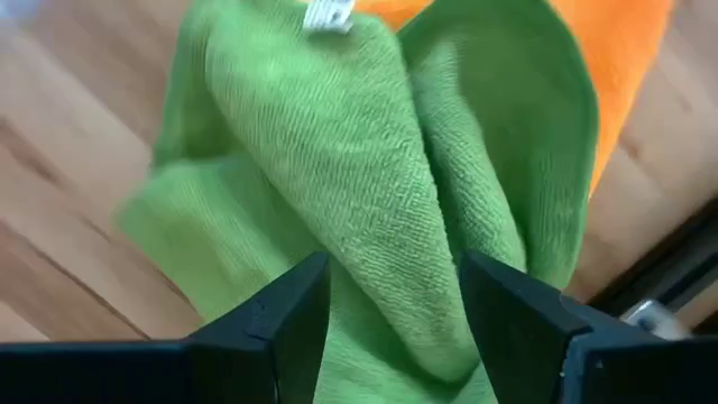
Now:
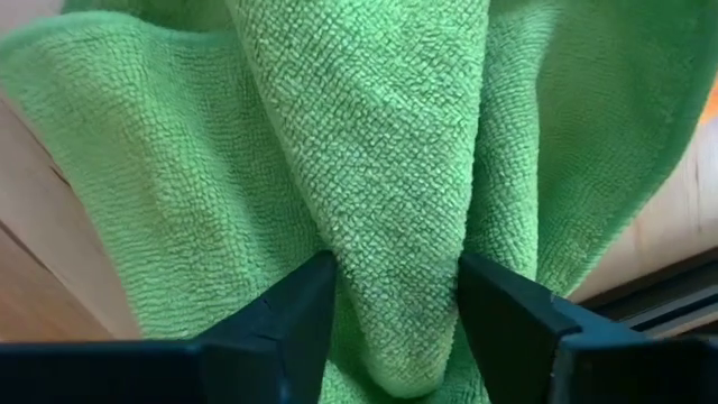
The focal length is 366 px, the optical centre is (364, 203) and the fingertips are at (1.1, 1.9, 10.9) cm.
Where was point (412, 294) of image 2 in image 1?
[414, 278]
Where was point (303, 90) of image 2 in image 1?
[292, 165]
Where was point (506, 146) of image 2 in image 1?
[451, 148]
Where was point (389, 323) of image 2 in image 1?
[406, 309]
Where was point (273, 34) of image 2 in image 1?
[264, 138]
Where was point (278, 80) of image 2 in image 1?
[276, 165]
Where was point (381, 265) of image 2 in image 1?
[384, 266]
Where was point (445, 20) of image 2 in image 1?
[371, 83]
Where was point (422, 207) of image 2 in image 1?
[395, 213]
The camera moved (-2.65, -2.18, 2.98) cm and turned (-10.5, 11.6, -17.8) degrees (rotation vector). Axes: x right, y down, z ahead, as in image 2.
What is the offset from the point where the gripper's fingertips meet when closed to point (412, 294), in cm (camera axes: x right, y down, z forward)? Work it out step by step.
Same point in image 1: (414, 278)
Lens distortion: small
Without the rotation = (414, 278) rotated by (10.5, -11.6, 17.8) degrees = (326, 211)
Parallax in x = 326 - 412 = -86 px
Pixels from centre = 326 - 364 = -38 px
Depth = (focal length * move right - pixels from centre * move ahead) / parallax = (366 * (-2.65) - (-38) * 2.98) / (-86) = (-969.9 - (-113.24)) / (-86) = -856.66 / (-86) = 10.0 cm
Right of the camera = (x - centre x) * depth / focal length = (412 - 364) * 10.0 / 366 = 1.3 cm
Down from the camera = (y - centre y) * depth / focal length = (294 - 203) * 10.0 / 366 = 2.5 cm
Offset = (right, down, depth) - fingertips = (1.3, 2.5, 10.0) - (1.1, 1.9, 10.9) = (0.2, 0.6, -0.9) cm
If I closed now, would that point be between the fingertips? yes
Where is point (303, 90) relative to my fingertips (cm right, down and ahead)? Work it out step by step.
Same point in image 1: (292, 165)
Lens distortion: small
Without the rotation = (292, 165) rotated by (10.5, -11.6, 17.8) degrees = (235, 56)
Parallax in x = 235 - 303 = -68 px
Pixels from centre = 235 - 364 = -129 px
Depth = (focal length * move right - pixels from centre * move ahead) / parallax = (366 * (-2.65) - (-129) * 2.98) / (-68) = (-969.9 - (-384.42)) / (-68) = -585.48 / (-68) = 8.6 cm
Right of the camera = (x - centre x) * depth / focal length = (303 - 364) * 8.6 / 366 = -1.4 cm
Down from the camera = (y - centre y) * depth / focal length = (90 - 203) * 8.6 / 366 = -2.7 cm
Offset = (right, down, depth) - fingertips = (-1.4, -2.7, 8.6) - (1.1, 1.9, 10.9) = (-2.5, -4.6, -2.3) cm
If I closed now, would that point be between the fingertips? no
